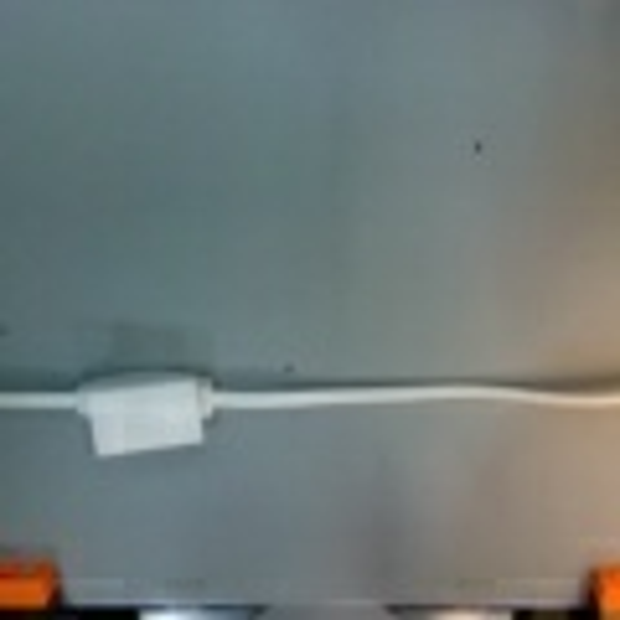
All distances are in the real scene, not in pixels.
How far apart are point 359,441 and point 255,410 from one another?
1.95 inches

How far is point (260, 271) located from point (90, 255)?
71mm

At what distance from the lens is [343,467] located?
1.197 feet

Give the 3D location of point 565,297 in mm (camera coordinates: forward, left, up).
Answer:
(333, -98, 16)

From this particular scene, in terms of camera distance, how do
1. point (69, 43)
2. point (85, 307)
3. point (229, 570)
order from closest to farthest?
point (69, 43) → point (85, 307) → point (229, 570)

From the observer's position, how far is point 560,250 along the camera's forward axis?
1.067 feet

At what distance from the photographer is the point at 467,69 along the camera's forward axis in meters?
0.299

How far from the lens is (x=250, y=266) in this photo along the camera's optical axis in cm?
33.0

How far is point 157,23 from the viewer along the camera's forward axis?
0.295 m

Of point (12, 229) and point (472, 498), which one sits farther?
point (472, 498)

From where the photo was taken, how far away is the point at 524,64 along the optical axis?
0.975ft

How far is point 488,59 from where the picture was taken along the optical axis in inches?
11.69

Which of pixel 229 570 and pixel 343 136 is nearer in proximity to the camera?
pixel 343 136

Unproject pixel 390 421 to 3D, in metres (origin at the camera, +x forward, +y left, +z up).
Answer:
(0.356, -0.025, -0.039)

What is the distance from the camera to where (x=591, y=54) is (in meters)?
0.295

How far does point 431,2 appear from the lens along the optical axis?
0.290 m

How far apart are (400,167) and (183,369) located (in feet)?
0.421

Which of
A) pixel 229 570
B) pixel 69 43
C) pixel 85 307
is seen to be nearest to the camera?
pixel 69 43

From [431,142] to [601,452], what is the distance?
0.164m

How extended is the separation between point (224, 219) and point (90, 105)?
6.6 centimetres

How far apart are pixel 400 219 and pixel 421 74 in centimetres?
5.6

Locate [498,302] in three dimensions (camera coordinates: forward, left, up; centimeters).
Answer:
(33.4, -7.0, 1.4)
